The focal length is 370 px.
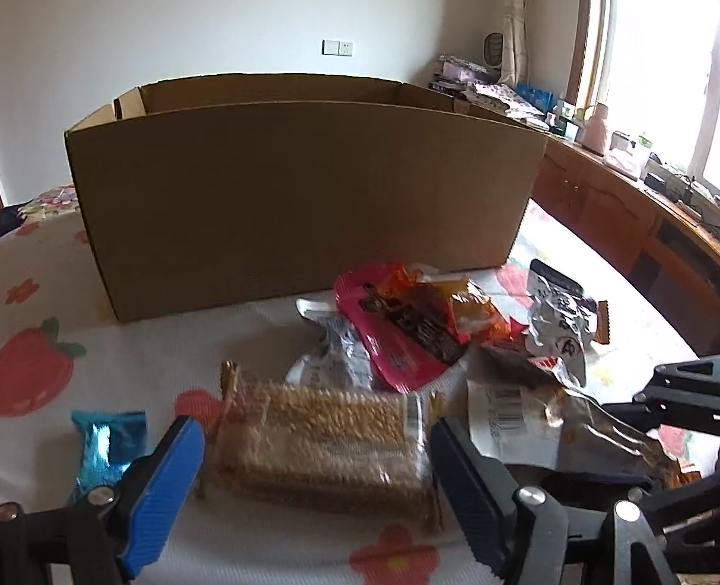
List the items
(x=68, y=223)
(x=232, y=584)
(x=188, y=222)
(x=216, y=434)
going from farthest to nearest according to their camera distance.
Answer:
(x=68, y=223) > (x=188, y=222) > (x=216, y=434) > (x=232, y=584)

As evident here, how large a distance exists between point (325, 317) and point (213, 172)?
9.5 centimetres

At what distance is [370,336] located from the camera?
0.19m

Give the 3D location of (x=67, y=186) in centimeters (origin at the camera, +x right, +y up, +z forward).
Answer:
(-93.0, 37.6, 86.8)

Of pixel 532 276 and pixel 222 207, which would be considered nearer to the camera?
pixel 222 207

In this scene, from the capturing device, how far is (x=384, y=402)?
14.3 cm

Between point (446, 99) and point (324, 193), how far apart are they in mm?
222

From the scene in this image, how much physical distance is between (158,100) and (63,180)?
5.933 feet

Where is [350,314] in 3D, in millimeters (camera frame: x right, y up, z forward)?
(-5, -12, 197)

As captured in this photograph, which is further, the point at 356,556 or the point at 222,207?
the point at 222,207

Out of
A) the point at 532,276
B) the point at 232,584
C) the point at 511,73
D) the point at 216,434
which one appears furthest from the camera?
the point at 511,73

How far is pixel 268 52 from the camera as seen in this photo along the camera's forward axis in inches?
60.63

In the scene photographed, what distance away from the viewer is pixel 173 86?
29.6 centimetres

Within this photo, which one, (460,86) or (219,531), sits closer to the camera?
(219,531)

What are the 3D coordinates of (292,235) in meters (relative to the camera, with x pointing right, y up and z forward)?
(-0.038, 0.033, 0.203)

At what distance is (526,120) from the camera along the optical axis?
1.45m

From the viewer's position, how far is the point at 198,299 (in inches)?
8.05

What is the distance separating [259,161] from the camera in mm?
167

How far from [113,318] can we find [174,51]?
180.7 cm

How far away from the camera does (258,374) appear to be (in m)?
0.18

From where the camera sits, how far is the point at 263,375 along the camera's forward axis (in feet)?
0.59

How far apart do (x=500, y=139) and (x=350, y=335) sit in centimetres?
16.1

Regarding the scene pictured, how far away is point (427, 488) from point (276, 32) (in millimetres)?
2006
